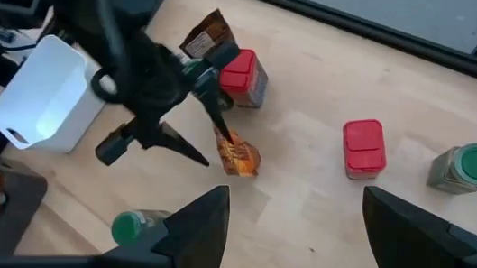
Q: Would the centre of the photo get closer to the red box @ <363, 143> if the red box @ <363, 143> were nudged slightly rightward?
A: no
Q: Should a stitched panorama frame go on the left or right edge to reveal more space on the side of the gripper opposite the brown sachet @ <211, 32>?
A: right
